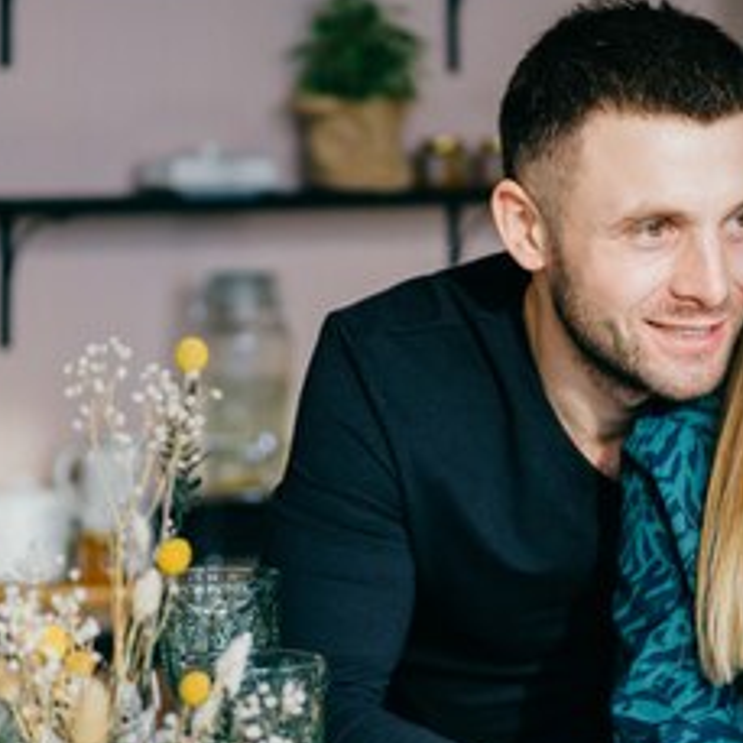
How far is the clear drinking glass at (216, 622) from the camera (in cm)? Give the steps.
Edges: (212, 562), (212, 672)
True span ≈ 7.4 cm
Span in the image = 672 - 562 = 110 px
Focal length ≈ 3260 px
Depth = focal length × true span / span in the image = 3260 × 7.4 / 110 = 219.3 cm
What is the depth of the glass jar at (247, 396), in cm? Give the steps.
Edges: (233, 269), (256, 496)
True span ≈ 33.0 cm
Span in the image = √((256 - 233)² + (496 - 269)²) = 228 px
Depth = focal length × true span / span in the image = 3260 × 33.0 / 228 = 471.8 cm
